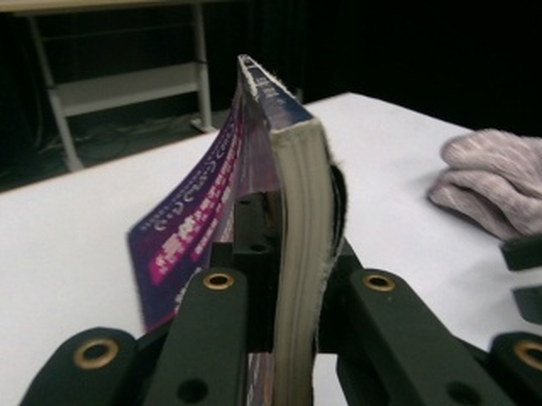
<question>Who is nearer to the camera, the surface at (x=19, y=288) or the page block near (x=300, y=246)?</question>
<answer>page block near (x=300, y=246)</answer>
<question>Do you think the surface at (x=56, y=112) or the surface at (x=527, y=281) is closer to the camera?</question>
<answer>surface at (x=527, y=281)</answer>
<question>How far is the surface at (x=331, y=347) away from the page block near (x=300, y=246)? Use inches.</question>
<answer>1.2</answer>
<question>Which is the closer of the two, the surface at (x=161, y=142) or the surface at (x=439, y=207)?</question>
<answer>surface at (x=439, y=207)</answer>
<question>Find the real distance, not the image one, between the surface at (x=398, y=129) and the surface at (x=56, y=112). Use inches.</question>
<answer>60.6</answer>
<question>Which of the surface at (x=398, y=129) and the surface at (x=331, y=347) is at the front, depth-wise?</question>
<answer>surface at (x=331, y=347)</answer>
<question>dist the surface at (x=161, y=142) to the surface at (x=439, y=207)? Use inches.</question>
<answer>68.7</answer>
